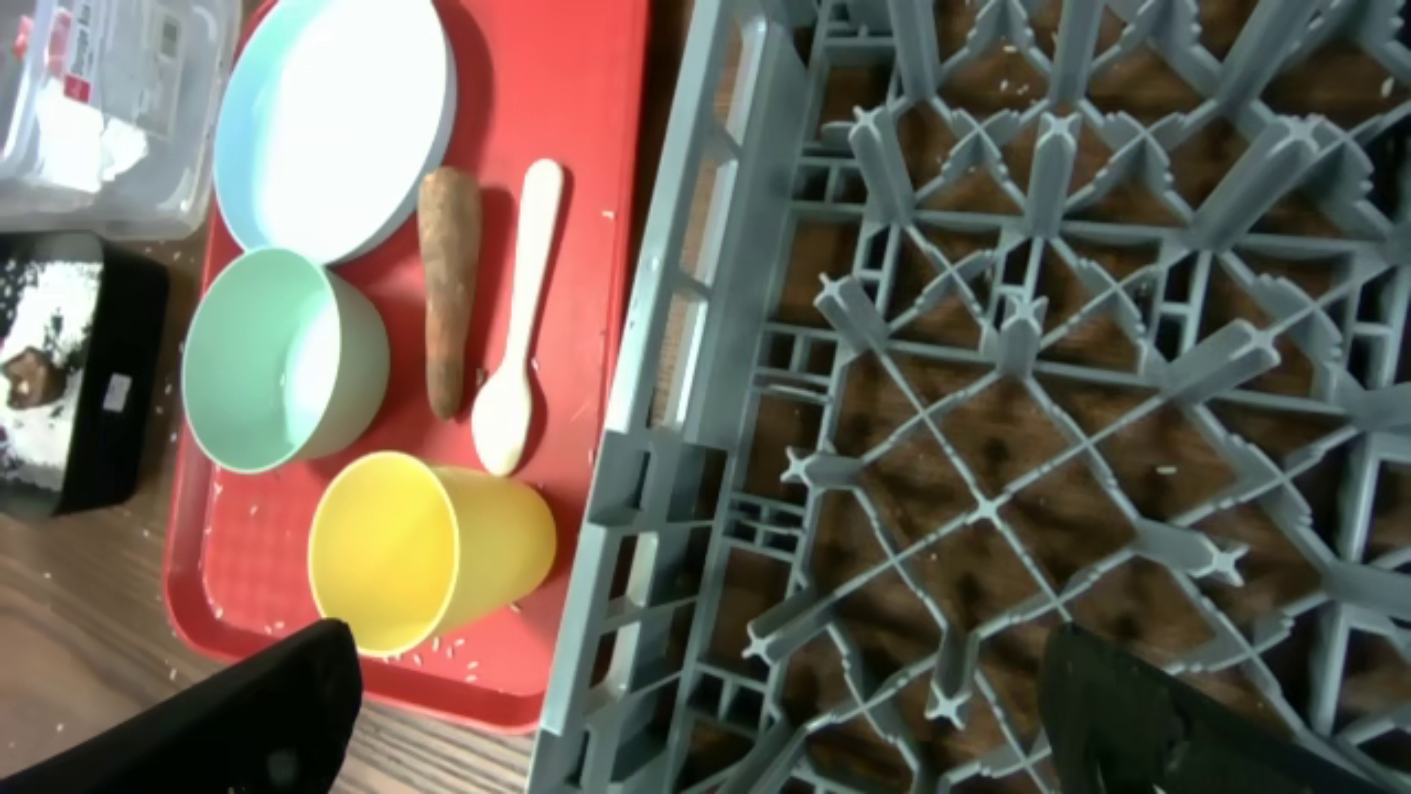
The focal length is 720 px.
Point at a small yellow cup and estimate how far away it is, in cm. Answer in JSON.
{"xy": [433, 541], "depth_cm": 32.6}
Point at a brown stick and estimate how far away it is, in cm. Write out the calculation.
Location: (448, 201)
Opposite edges: (450, 168), (450, 417)
Span in the image = 417 − 168 = 249 px
True span ≈ 12.3 cm
Distance from the camera = focal length × true span ÷ span in the image = 720 × 12.3 ÷ 249 = 35.6 cm
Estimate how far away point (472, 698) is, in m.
0.338
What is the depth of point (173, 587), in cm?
42.2
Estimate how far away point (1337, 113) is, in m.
0.236
